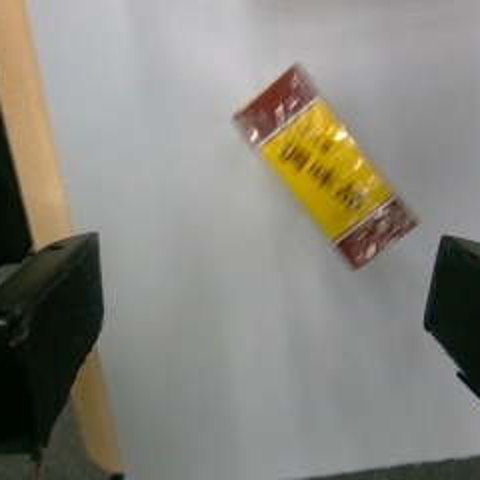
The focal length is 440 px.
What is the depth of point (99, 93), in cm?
24.5
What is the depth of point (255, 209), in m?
0.25
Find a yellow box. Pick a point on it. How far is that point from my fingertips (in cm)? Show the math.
Where the fingertips would meet: at (255, 265), depth: about 11.2 cm
Yellow box: at (325, 167), depth: about 12.5 cm
Forward = object depth - fingertip depth = 12.5 - 11.2 = 1.3 cm
Right of the fingertips: about 2.1 cm
Down from the fingertips: about -2.7 cm
Distance = sqrt(forward^2 + right^2 + down^2) = sqrt(1.3^2 + 2.1^2 + (-2.7)^2) = 3.7 cm
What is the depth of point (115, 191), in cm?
25.5
